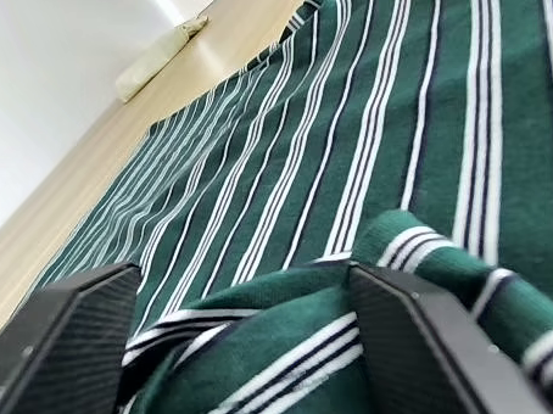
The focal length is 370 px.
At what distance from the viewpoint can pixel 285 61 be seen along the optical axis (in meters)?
0.31

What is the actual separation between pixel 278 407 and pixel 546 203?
85 mm

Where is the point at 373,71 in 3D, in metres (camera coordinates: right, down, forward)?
(0.049, -0.070, 0.202)

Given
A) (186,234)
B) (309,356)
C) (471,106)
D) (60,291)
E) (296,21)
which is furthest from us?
(296,21)

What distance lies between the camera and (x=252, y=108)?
11.16 inches

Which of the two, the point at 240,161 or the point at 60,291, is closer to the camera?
the point at 60,291

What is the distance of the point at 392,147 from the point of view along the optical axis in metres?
0.15

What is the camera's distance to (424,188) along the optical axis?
0.13 m

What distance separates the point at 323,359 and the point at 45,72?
0.83 metres

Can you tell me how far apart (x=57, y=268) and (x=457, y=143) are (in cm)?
33.3

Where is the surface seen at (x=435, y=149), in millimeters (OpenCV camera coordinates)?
(55, -20, 138)

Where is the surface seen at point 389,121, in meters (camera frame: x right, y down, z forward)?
(0.047, -0.036, 0.164)

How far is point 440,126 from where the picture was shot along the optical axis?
0.14 metres

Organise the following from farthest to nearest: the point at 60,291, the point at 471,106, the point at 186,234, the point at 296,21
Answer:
the point at 296,21
the point at 186,234
the point at 471,106
the point at 60,291

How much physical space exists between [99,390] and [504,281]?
8.4 cm

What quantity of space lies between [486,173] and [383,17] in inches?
6.27

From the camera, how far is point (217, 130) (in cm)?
30.2

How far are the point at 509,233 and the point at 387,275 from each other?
0.04 metres

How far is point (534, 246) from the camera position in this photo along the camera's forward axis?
97 millimetres

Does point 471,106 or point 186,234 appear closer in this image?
point 471,106

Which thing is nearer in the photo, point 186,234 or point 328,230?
point 328,230

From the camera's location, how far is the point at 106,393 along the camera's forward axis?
73 mm

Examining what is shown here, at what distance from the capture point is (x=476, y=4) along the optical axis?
18.4 cm
